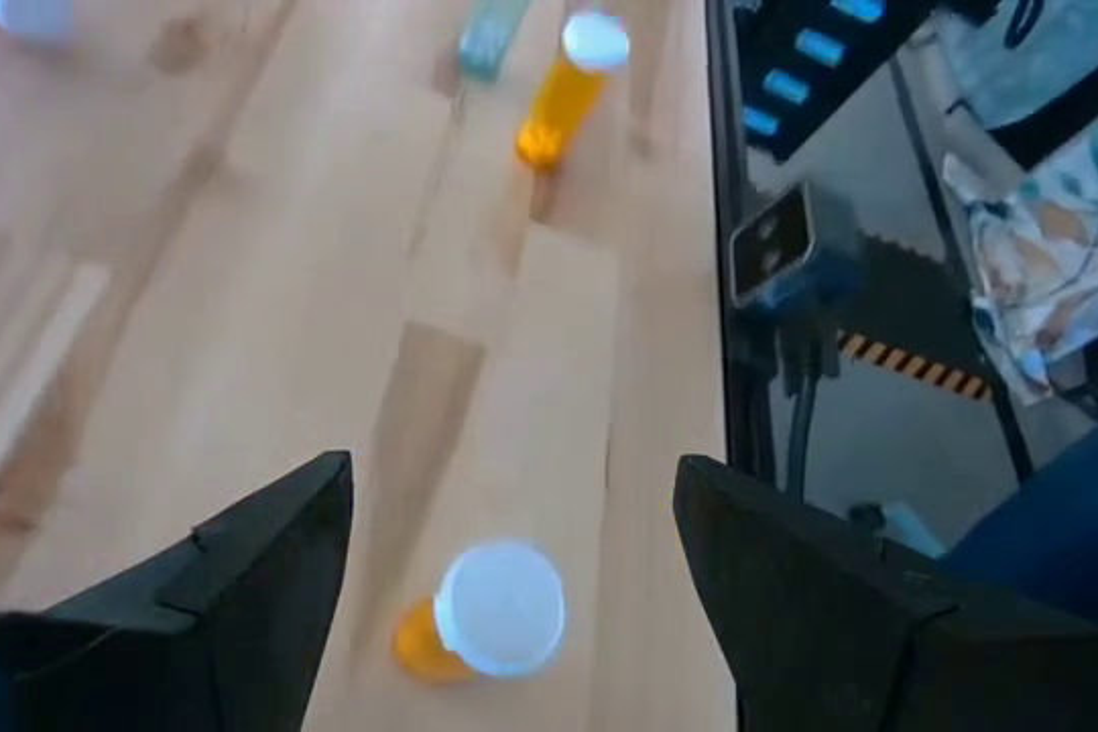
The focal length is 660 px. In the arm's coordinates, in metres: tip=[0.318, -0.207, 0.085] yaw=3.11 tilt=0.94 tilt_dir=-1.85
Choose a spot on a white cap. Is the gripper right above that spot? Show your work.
White cap: at (474, 613)
Going straight down, the gripper lands at: (385, 613)
Gap right in the picture ≈ 0.003 m
Gap up in the picture ≈ -0.013 m
Picture right, in the arm's axes = (cos(yaw), sin(yaw)) = (cos(3.11), sin(3.11)) = (-1.000, 0.032)
Picture up, in the arm's axes = (-sin(yaw), cos(yaw)) = (-0.032, -1.000)
Move = gap right · picture right + gap up · picture up = 0.003 · (-1.000, 0.032) + (-0.013) · (-0.032, -1.000) = (-0.003, 0.013) m
New position = tip + move = (0.318, -0.207) + (-0.003, 0.013) = (0.315, -0.194) m
Length of the move = √((-0.003)² + 0.013²) = 0.013 m
Lined up (within 0.02 m)? 0.013 < 0.02, so yes
